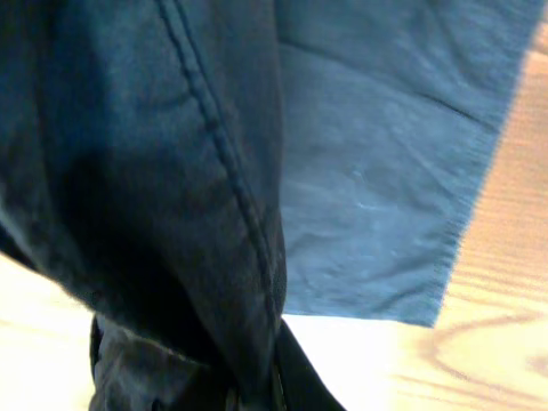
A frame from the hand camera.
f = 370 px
Q: How far does the camera sit from the spot at pixel (337, 274)? (in centimeters) No need to be exact. Format: JSON
A: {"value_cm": 29}
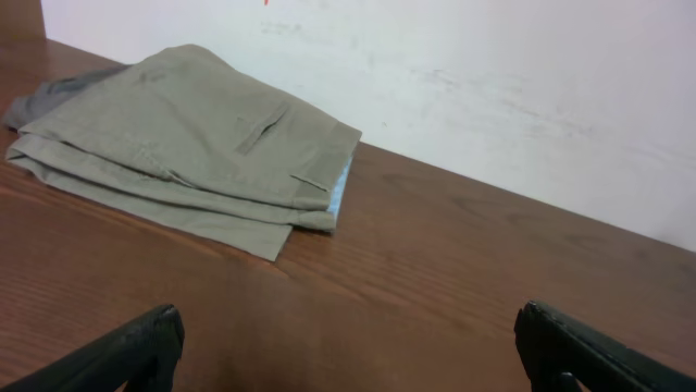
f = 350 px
Q: How far does the camera sit from the spot at pixel (382, 282)? (in centimeters) No need to be exact. Format: JSON
A: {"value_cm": 35}
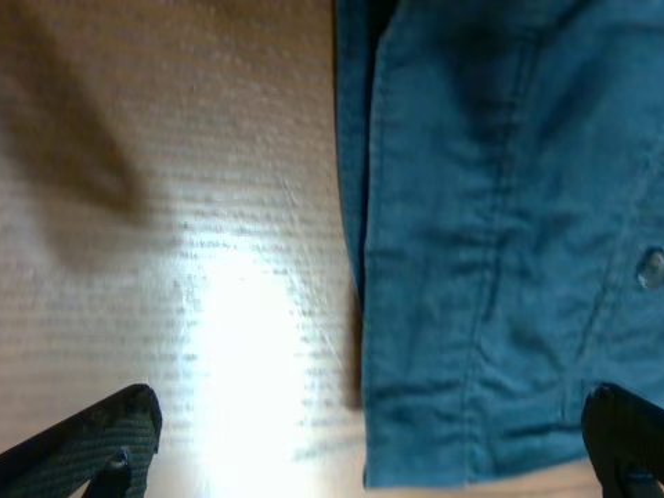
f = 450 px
Q: How far does the camera sit from the spot at pixel (26, 314)? (in centimeters) No need to be exact. Format: JSON
A: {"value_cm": 13}
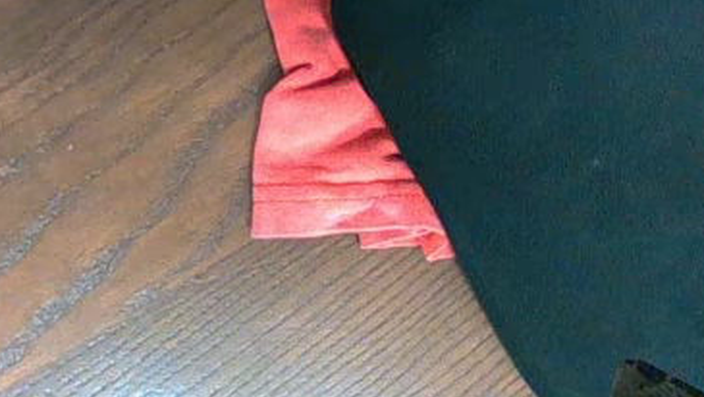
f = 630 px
Q: How far does the camera sit from the spot at pixel (542, 101)? (in centimeters) No need to be exact. Format: JSON
A: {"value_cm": 24}
